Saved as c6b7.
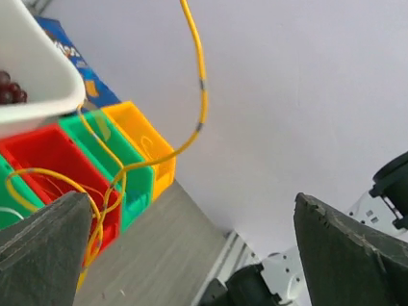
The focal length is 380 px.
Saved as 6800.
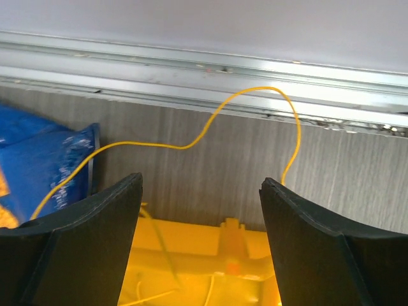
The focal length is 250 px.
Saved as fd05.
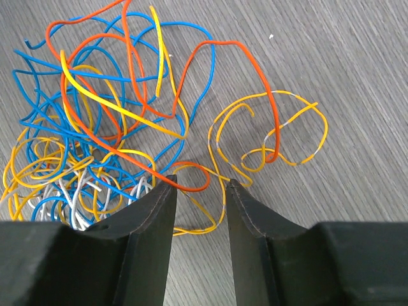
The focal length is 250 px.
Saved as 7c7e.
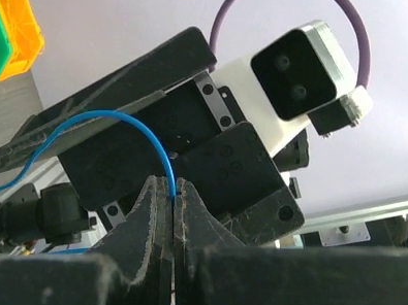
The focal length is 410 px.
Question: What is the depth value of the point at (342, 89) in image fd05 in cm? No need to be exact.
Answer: 17 cm.

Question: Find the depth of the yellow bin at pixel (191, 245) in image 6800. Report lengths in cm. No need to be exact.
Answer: 16 cm.

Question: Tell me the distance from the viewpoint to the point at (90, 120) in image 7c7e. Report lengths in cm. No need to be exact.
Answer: 16 cm.

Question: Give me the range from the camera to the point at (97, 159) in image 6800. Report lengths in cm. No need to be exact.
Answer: 22 cm.

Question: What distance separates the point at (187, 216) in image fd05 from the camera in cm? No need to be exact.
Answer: 18 cm.

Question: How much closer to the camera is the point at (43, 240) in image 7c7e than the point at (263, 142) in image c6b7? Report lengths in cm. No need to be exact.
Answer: 18 cm.

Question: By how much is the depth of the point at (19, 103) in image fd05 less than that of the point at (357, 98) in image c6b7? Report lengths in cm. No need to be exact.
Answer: 57 cm.

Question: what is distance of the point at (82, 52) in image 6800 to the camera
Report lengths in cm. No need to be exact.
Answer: 26 cm.

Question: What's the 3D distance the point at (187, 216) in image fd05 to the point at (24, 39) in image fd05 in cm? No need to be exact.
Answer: 18 cm.

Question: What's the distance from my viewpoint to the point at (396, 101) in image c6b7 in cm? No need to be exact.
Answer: 74 cm.

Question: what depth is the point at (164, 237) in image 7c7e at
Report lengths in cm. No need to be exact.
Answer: 9 cm.

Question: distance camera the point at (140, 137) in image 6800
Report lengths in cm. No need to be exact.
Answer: 21 cm.

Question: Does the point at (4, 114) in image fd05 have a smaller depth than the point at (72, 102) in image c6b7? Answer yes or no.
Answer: Yes.

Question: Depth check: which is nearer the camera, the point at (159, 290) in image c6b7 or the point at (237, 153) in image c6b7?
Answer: The point at (159, 290) in image c6b7.

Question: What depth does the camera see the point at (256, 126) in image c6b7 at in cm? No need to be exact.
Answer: 83 cm.

